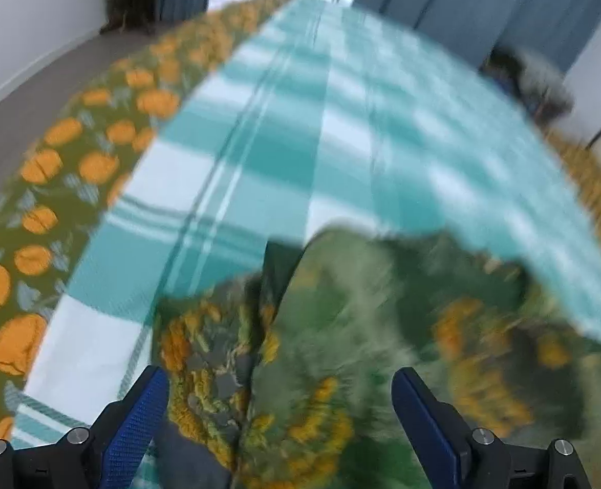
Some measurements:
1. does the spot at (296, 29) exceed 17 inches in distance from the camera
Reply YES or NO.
YES.
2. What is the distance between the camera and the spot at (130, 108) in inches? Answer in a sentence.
I'd estimate 11.6 inches.
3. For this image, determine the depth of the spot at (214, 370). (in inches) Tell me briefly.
About 7.3 inches from the camera.
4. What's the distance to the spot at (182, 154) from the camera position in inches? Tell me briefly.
11.4 inches or so.
